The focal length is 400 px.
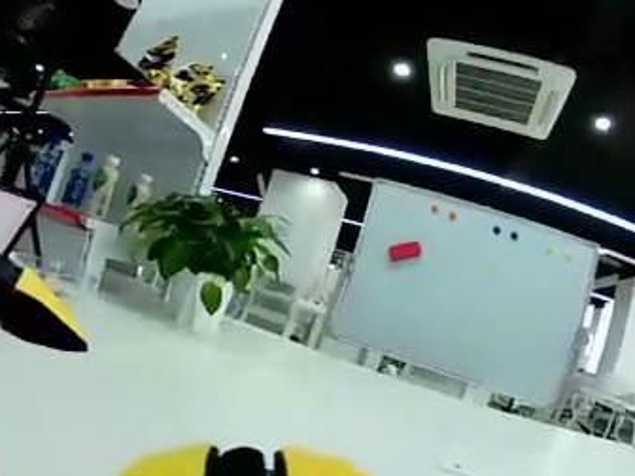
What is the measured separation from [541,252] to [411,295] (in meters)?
0.498

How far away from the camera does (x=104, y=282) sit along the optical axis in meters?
1.014

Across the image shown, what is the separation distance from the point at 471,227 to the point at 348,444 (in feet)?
3.413

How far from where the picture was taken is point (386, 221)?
1396mm

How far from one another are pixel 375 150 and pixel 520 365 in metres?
3.729

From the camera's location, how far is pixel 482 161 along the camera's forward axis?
4168 mm

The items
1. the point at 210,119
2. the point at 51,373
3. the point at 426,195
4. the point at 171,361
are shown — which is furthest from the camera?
the point at 426,195

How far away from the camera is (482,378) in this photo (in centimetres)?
121.5

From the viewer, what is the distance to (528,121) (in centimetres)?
252.7

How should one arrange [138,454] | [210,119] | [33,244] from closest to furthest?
[138,454] < [33,244] < [210,119]

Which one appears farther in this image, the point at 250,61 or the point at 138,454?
the point at 250,61

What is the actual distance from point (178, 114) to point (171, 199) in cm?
26.9

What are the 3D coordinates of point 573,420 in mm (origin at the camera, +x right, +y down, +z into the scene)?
(3302, 2147, 3830)

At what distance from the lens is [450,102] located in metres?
2.707

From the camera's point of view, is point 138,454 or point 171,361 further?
point 171,361

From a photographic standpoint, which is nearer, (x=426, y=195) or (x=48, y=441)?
(x=48, y=441)

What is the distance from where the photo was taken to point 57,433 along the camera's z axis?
23.6 centimetres

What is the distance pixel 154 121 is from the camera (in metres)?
1.054

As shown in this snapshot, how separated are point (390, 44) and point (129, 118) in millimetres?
2650

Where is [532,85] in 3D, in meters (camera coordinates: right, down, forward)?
(1.385, -0.951, 2.126)

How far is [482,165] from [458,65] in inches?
85.39

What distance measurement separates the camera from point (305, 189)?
5.583 metres

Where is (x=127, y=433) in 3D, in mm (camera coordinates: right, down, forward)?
(-161, 173, 290)
